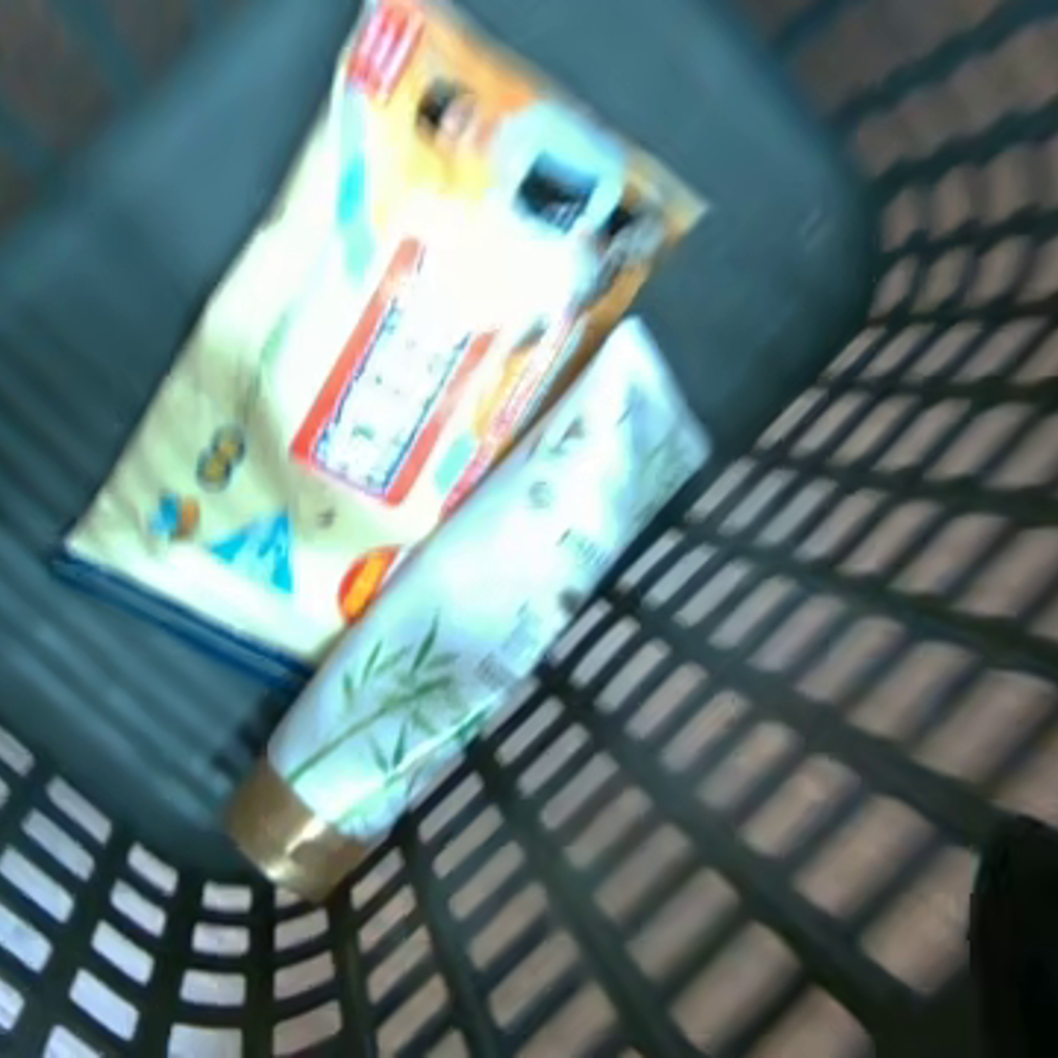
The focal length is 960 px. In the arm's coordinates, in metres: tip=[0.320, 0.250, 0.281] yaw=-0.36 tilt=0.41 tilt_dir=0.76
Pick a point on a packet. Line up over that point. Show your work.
Packet: at (468, 230)
Going straight down, the gripper lands at: (326, 568)
Gap right in the image ≈ 0.044 m
Gap up in the image ≈ 0.110 m
Image right, in the arm's axes = (cos(yaw), sin(yaw)) = (cos(-0.36), sin(-0.36)) = (0.936, -0.352)
Image up, in the arm's axes = (-sin(yaw), cos(yaw)) = (0.352, 0.936)
Move = gap right · image right + gap up · image up = 0.044 · (0.936, -0.352) + 0.110 · (0.352, 0.936) = (0.080, 0.087) m
Goal = tip + move = (0.320, 0.250) + (0.080, 0.087) = (0.400, 0.337) m
Length of the move = √(0.080² + 0.087²) = 0.118 m
Lined up already (within 0.02 m)? 0.118 ≥ 0.02, so no
